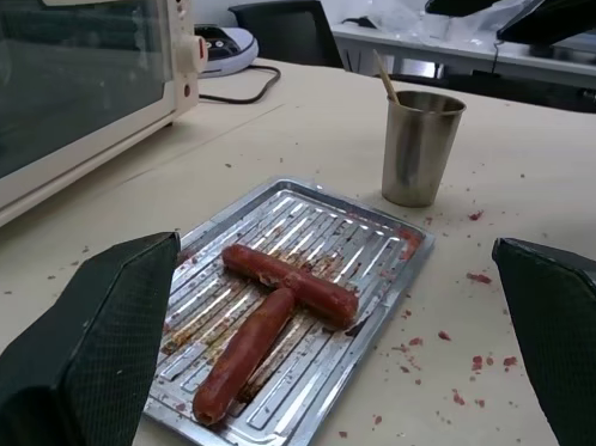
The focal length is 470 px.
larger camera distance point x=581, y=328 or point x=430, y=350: Point x=430, y=350
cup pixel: x=418, y=148
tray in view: Yes
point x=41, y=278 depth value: 28.4 centimetres
